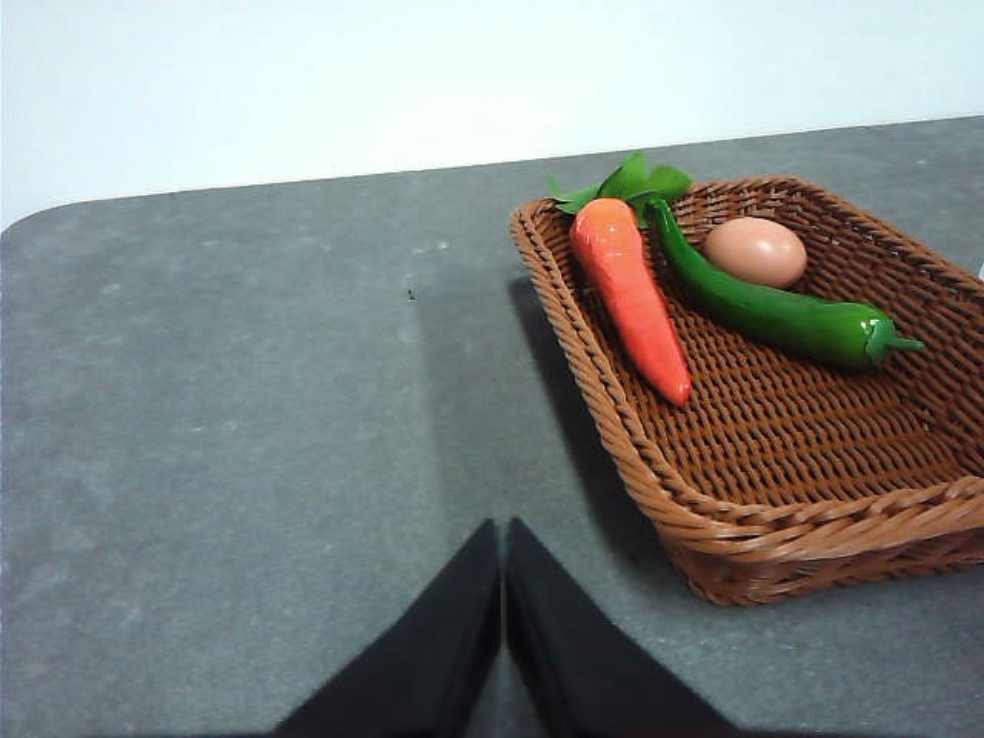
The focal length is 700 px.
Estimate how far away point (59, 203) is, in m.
0.69
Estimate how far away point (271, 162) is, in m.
0.71
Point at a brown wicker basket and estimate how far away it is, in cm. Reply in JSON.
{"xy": [801, 477], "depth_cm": 29.5}
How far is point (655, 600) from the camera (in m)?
0.26
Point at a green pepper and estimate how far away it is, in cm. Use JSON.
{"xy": [841, 334], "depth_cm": 33.5}
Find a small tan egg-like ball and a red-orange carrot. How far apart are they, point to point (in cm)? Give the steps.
Small tan egg-like ball: at (757, 249), depth ≈ 40.9 cm
Red-orange carrot: at (606, 237), depth ≈ 38.8 cm
Gap in the image plane ≈ 9.1 cm
Depth gap = 40.9 - 38.8 = 2.1 cm
Total distance = √(gap in the image plane² + depth gap²) = √(9.1² + 2.1²) = 9.3 cm
